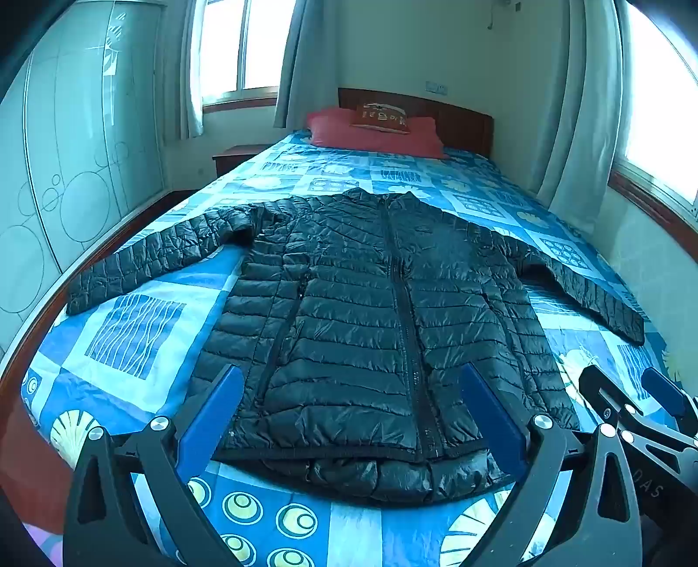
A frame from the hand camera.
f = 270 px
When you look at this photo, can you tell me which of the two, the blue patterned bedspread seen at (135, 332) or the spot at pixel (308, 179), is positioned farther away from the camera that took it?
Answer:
The spot at pixel (308, 179)
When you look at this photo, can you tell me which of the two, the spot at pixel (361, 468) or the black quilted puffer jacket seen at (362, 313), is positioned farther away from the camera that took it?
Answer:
The black quilted puffer jacket seen at (362, 313)
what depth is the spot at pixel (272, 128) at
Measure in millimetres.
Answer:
1684 millimetres
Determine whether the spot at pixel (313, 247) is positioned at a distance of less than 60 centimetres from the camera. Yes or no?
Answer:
Yes
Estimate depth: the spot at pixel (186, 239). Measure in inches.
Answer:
18.4 inches
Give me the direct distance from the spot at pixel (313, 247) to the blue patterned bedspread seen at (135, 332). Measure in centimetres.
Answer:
34.6 centimetres
